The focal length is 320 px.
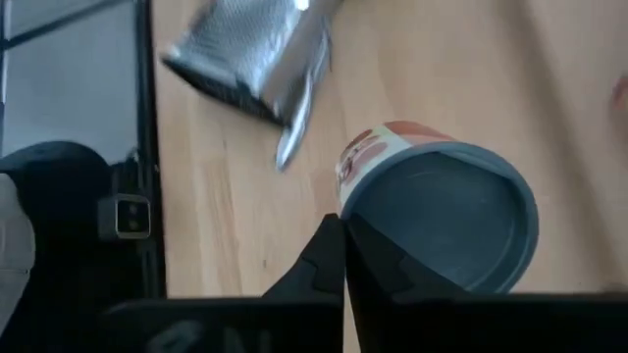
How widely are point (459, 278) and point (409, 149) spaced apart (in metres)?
0.057

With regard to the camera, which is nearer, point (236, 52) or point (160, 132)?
point (236, 52)

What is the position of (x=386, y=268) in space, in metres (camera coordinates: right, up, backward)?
(0.015, -0.019, -0.068)

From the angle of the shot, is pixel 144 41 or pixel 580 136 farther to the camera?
pixel 144 41

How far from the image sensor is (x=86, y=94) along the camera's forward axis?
17.55 inches

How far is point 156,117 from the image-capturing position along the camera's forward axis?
409mm

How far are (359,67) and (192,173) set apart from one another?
0.227 metres

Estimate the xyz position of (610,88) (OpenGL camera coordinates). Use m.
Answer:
(0.224, 0.066, -0.239)

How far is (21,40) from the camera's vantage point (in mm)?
509

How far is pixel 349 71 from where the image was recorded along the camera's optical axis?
348 millimetres

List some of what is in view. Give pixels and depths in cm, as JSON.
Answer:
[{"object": "tomato tin", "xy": [439, 210], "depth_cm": 11.9}]

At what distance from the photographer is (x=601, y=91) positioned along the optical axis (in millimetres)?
240

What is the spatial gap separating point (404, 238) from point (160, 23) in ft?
1.510

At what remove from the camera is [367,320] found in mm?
74

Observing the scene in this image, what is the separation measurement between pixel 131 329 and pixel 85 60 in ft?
1.821

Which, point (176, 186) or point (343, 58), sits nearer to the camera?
point (343, 58)

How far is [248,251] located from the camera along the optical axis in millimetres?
343

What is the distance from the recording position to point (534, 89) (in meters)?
0.294
